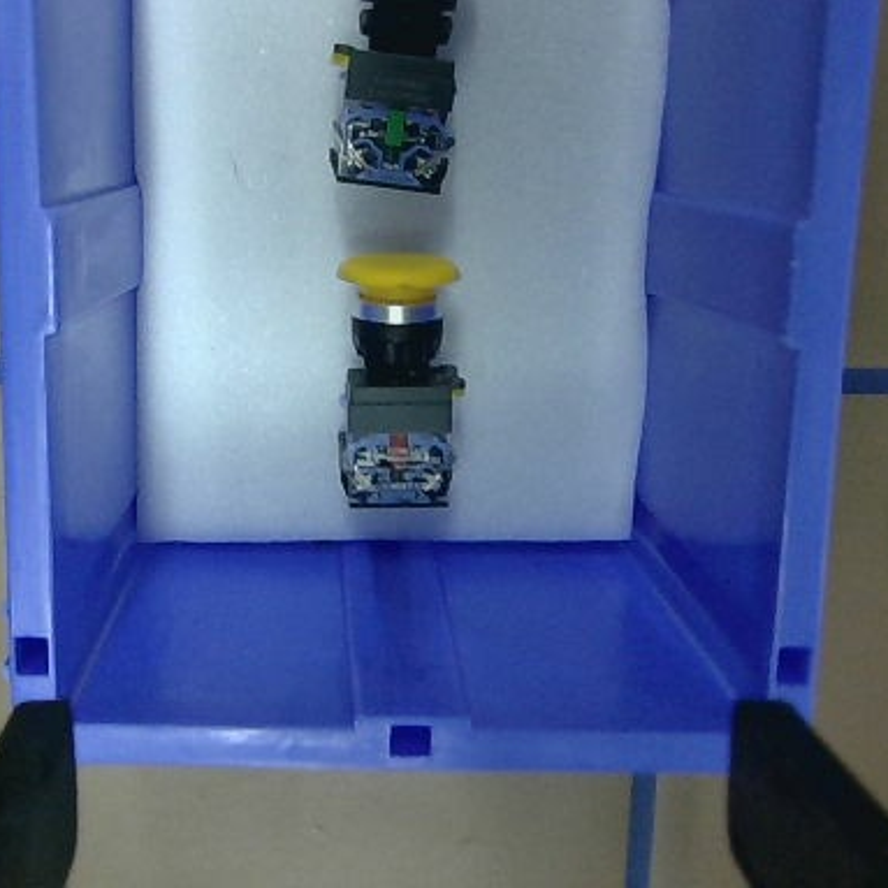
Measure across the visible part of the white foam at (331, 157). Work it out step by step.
Physical span ~ 16.8 cm
Endpoints: (140, 157), (654, 157)
Span in pixels = 654 - 140 = 514 px
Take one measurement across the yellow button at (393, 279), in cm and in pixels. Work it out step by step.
Physical span ~ 3.6 cm
Endpoints: (341, 279), (457, 279)
Span in pixels = 457 - 341 = 116 px
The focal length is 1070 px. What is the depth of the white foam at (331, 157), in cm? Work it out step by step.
Distance = focal length * physical span / span in pixels = 1070 * 16.8 / 514 = 35.0 cm
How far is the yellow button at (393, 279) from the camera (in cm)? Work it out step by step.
Distance = focal length * physical span / span in pixels = 1070 * 3.6 / 116 = 33.2 cm
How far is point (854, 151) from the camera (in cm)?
24.6
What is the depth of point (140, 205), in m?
0.350
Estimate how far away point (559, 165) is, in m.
0.353
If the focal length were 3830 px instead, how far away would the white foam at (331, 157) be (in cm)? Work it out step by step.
Distance = focal length * physical span / span in pixels = 3830 * 16.8 / 514 = 125.2 cm
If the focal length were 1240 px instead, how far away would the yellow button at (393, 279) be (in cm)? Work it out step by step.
Distance = focal length * physical span / span in pixels = 1240 * 3.6 / 116 = 38.5 cm
